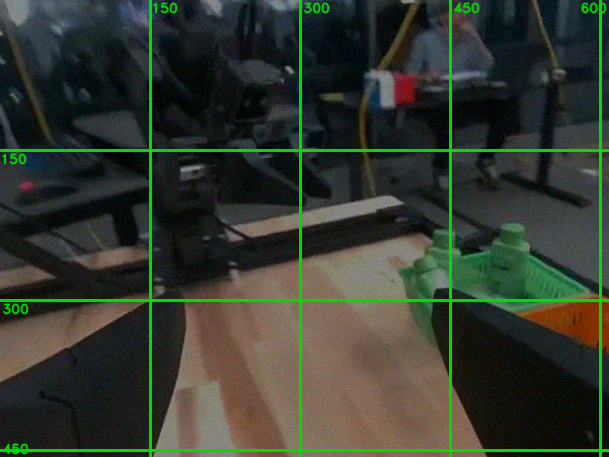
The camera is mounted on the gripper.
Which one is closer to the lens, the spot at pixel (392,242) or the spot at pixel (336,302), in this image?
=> the spot at pixel (336,302)
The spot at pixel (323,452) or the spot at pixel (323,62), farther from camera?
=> the spot at pixel (323,62)
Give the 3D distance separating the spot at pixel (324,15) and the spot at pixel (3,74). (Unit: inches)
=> 92.0 inches
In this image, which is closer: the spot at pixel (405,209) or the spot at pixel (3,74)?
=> the spot at pixel (405,209)
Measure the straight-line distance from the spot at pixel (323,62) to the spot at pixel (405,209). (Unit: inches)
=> 118.7 inches
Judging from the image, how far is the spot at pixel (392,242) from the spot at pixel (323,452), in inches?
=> 16.2 inches
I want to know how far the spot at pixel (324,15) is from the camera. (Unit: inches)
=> 134.9 inches
